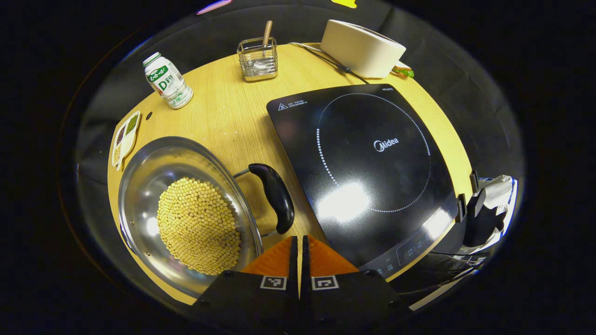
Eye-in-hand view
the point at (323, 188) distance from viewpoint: 16cm
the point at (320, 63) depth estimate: 29cm
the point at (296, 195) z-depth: 21cm
